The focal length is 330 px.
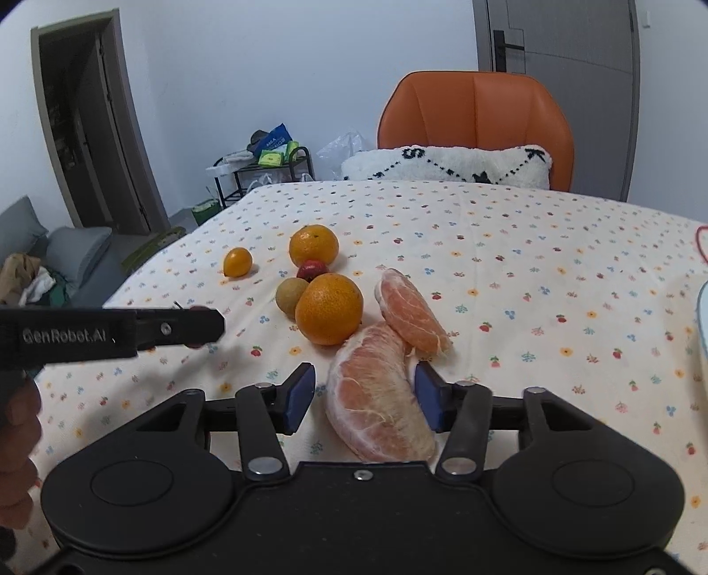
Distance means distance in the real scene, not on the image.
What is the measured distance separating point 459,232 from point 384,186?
15.7 centimetres

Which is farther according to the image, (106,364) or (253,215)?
(253,215)

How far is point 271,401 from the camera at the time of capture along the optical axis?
0.097 metres

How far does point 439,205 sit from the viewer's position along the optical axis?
342 millimetres

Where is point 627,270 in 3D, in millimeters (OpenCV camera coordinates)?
(229, -19, 219)

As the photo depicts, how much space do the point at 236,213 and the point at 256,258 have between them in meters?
0.144

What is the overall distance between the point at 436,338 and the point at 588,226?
0.249m

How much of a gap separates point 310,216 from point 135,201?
110.28 inches

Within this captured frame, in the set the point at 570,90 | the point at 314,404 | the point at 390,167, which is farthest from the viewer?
the point at 570,90

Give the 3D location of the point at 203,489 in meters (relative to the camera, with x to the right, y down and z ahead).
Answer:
(-0.028, 0.035, 0.045)

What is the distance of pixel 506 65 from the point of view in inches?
48.37

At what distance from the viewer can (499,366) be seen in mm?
167

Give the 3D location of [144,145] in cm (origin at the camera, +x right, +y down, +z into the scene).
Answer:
(-175.7, -117.6, 201.5)

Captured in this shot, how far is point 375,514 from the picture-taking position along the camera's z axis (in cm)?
4.5

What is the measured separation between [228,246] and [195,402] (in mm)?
277

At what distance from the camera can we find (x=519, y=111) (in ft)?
2.159

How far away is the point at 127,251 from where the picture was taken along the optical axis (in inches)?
89.88

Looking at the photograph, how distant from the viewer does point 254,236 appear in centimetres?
33.7

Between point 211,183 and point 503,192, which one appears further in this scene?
point 211,183

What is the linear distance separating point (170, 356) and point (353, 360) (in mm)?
149

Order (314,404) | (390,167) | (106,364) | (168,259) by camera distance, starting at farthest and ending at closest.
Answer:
(390,167) > (168,259) > (106,364) > (314,404)

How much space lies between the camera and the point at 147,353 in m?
0.205

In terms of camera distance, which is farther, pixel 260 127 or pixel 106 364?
pixel 260 127
